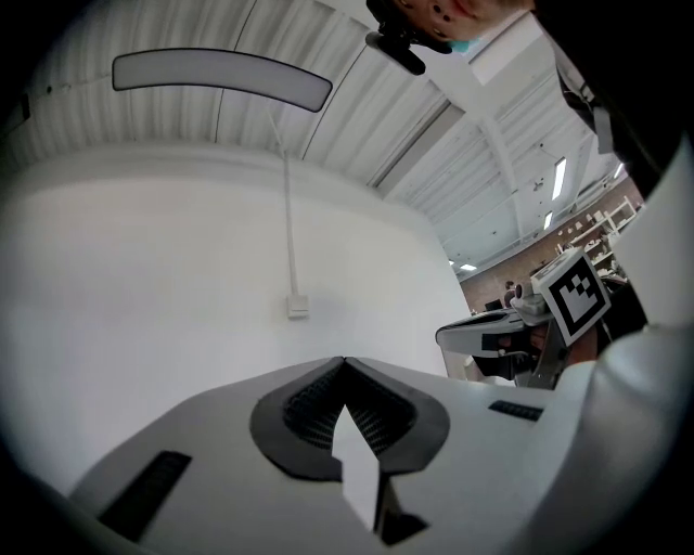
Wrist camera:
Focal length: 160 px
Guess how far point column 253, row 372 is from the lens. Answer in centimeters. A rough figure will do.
47 centimeters

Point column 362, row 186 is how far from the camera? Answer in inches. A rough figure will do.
57 inches

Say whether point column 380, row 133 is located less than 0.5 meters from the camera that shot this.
Nope

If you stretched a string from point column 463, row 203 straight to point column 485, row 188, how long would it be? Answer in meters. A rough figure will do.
0.39 meters

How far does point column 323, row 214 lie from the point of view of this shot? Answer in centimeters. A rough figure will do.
99 centimeters

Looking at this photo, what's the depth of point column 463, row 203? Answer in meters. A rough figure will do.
1.99 meters

